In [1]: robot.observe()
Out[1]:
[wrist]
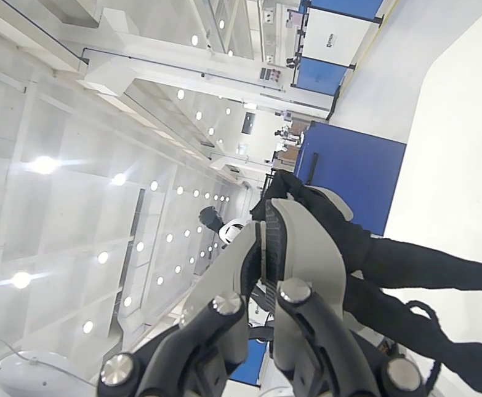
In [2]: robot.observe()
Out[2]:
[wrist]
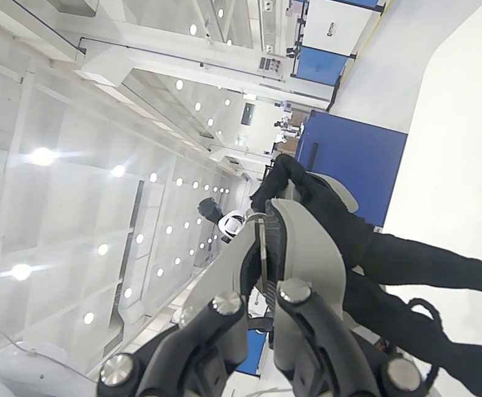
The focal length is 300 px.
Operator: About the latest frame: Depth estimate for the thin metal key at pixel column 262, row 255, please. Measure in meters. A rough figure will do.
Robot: 0.1 meters
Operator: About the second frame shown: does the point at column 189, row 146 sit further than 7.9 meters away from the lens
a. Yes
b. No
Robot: b
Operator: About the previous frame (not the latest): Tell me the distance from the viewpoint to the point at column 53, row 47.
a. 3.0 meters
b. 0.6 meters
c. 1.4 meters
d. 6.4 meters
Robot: a
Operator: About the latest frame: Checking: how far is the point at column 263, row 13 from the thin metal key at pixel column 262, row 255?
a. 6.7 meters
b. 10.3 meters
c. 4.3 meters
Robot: a
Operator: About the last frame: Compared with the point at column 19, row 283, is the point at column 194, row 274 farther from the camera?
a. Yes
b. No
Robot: a
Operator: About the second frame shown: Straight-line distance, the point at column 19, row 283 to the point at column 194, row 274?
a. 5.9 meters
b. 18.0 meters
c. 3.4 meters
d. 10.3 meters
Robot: c
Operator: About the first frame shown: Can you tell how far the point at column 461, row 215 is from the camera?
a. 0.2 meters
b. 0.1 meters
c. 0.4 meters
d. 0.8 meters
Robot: c
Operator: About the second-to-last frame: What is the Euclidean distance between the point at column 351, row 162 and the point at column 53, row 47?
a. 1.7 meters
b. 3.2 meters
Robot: b
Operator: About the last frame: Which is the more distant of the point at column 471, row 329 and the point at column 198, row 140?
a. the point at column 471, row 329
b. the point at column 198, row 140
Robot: b
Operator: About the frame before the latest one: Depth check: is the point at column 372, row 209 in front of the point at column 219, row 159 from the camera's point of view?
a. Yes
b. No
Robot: a
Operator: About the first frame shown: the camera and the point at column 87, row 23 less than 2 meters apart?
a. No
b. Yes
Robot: a
